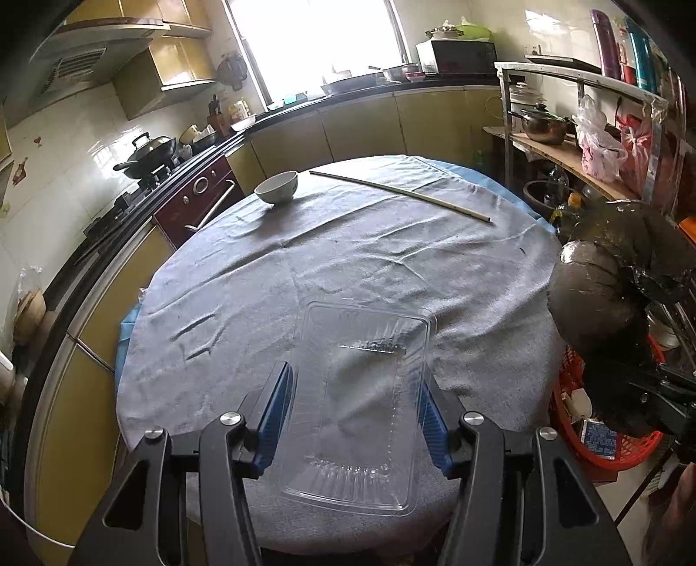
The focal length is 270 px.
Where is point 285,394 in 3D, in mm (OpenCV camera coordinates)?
(-26, 40, 105)

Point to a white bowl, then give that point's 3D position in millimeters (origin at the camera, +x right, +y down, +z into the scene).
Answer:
(276, 187), at (-164, -258, 566)

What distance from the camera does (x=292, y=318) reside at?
0.345 meters

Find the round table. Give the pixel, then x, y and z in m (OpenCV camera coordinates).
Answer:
(348, 253), at (0.002, -0.071, 0.406)

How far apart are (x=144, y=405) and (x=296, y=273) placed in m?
0.332

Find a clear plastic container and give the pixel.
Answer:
(366,331)

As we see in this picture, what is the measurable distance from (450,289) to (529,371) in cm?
13.8

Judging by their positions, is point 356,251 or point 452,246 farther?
point 356,251

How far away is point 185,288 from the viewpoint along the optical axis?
1.595ft

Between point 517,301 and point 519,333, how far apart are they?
0.043 meters

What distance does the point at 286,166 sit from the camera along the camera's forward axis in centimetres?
139.8

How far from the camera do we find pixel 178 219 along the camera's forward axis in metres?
0.699

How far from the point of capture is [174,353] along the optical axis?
0.364 metres

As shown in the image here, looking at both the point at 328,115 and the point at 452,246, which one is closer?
the point at 452,246

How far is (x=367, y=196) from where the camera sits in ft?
1.721

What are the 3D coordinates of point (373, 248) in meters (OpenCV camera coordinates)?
(0.038, -0.077, 0.399)

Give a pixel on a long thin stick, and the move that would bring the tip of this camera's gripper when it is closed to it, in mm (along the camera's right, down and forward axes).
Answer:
[400,192], offset (107, -249, 369)

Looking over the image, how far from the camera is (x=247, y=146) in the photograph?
123.5cm

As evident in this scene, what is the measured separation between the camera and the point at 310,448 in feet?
0.416

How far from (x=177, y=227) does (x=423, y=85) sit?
54.62 inches

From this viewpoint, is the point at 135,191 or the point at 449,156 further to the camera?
the point at 449,156
